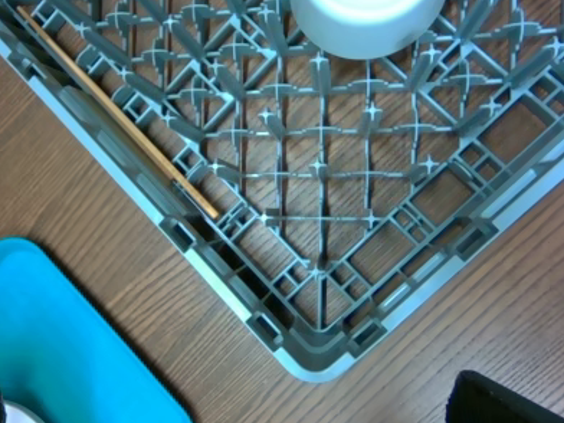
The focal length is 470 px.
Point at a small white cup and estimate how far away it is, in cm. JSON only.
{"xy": [363, 7], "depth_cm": 31.5}
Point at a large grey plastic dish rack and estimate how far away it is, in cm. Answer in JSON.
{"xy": [321, 328], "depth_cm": 39.7}
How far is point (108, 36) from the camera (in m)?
0.460
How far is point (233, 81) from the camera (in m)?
0.402
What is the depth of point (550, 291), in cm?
37.3
